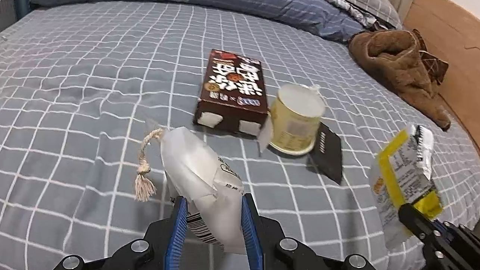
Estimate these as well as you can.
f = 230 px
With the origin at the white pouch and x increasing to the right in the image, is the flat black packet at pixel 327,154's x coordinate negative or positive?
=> positive
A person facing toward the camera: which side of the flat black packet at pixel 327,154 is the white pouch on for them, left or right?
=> right
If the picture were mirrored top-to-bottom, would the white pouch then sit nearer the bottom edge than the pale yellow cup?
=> no
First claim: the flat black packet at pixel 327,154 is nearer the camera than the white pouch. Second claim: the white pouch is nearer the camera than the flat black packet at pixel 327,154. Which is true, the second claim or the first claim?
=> the second claim
